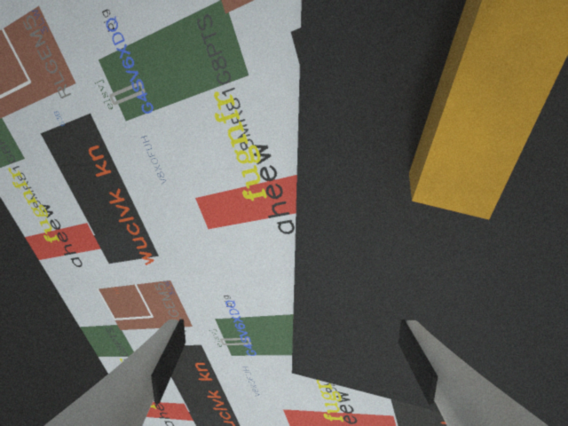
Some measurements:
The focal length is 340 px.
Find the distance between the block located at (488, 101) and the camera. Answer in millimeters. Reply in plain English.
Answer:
162 millimetres or so.
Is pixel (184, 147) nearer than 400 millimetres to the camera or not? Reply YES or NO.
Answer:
YES
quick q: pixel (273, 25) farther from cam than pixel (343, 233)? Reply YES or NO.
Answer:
NO
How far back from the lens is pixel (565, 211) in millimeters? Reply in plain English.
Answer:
That's 218 millimetres.
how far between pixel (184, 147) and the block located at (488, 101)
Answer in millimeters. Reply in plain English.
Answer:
My estimate is 220 millimetres.
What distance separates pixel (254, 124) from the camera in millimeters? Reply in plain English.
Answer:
Pixel (254, 124) sits about 259 millimetres away.
